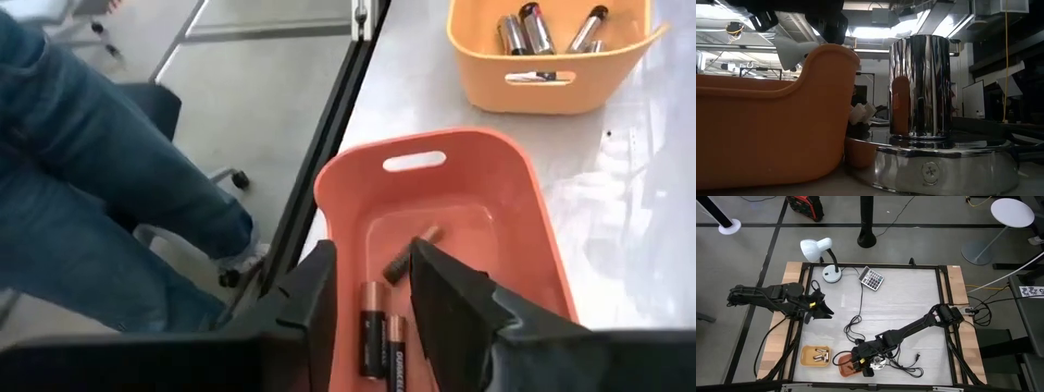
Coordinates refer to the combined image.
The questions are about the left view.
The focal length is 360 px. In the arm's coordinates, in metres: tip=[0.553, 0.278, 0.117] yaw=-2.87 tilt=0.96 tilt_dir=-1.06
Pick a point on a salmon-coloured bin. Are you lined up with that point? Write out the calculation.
Salmon-coloured bin: at (512, 207)
Spot straight below the gripper: (430, 329)
Gap right in the image ≈ 0.052 m
Gap up in the image ≈ 0.050 m
Image right, in the arm's axes = (cos(yaw), sin(yaw)) = (cos(-2.87), sin(-2.87)) = (-0.963, -0.268)
Image up, in the arm's axes = (-sin(yaw), cos(yaw)) = (0.268, -0.963)
Move = gap right · image right + gap up · image up = 0.052 · (-0.963, -0.268) + 0.050 · (0.268, -0.963) = (-0.037, -0.062) m
Goal = tip + move = (0.553, 0.278) + (-0.037, -0.062) = (0.516, 0.216) m
Length of the move = √((-0.037)² + (-0.062)²) = 0.072 m
Lined up (within 0.02 m)? 0.072 ≥ 0.02, so no
